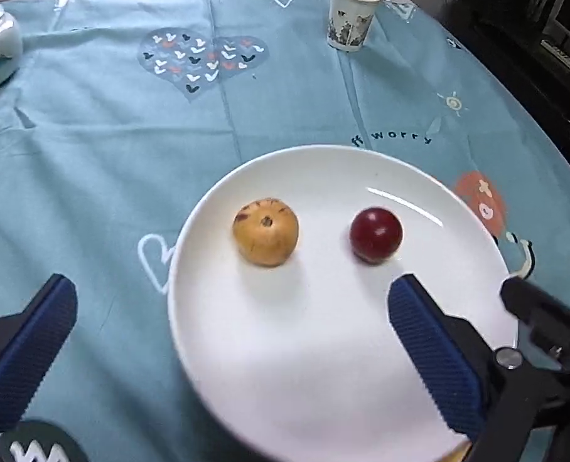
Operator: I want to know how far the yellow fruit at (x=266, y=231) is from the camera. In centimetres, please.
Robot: approximately 25.8 centimetres
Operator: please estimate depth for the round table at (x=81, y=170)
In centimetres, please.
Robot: approximately 29.8 centimetres
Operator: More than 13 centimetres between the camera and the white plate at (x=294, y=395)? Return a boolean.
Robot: true
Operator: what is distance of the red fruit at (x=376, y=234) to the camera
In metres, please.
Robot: approximately 0.269 metres
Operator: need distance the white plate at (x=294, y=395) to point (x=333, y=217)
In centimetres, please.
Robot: approximately 14.6 centimetres
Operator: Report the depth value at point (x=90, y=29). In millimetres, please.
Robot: approximately 417 millimetres
